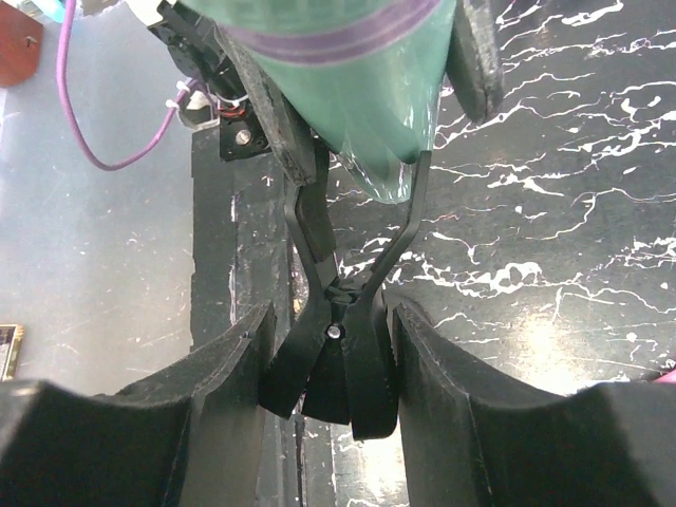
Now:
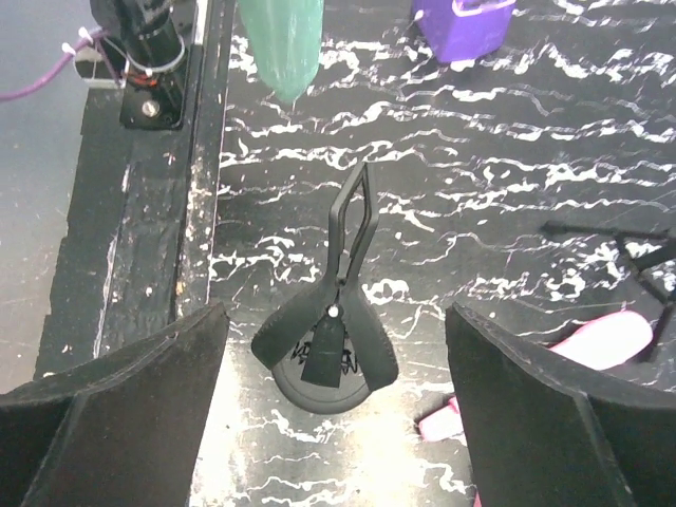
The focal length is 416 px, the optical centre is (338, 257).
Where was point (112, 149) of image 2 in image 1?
[218, 184]
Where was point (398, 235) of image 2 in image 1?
[518, 208]
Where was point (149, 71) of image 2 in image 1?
[236, 102]
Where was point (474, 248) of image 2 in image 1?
[624, 205]
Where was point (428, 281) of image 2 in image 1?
[566, 257]
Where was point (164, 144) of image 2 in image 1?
[260, 167]
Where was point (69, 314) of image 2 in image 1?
[207, 343]
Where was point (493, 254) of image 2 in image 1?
[653, 207]
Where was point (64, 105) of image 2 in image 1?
[176, 154]
